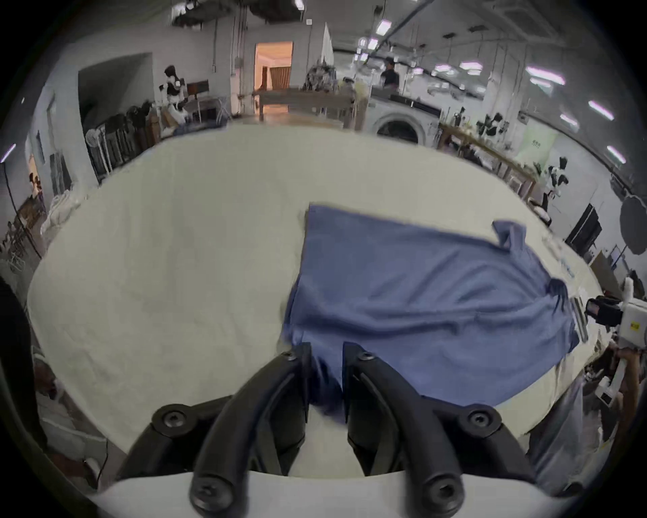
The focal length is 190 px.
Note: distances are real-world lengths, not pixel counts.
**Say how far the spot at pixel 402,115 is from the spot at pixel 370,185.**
1239 mm

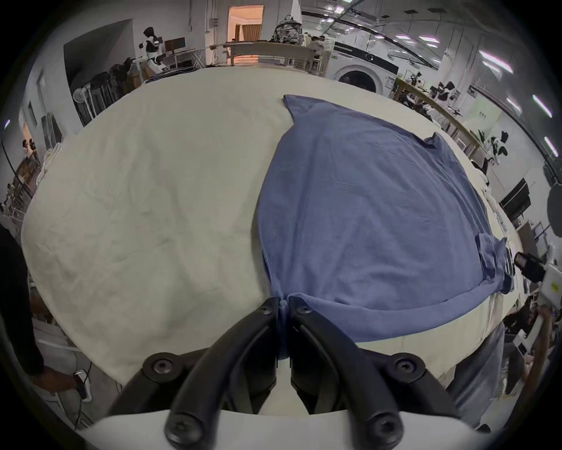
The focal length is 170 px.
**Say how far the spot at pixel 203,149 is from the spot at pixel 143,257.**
159 mm

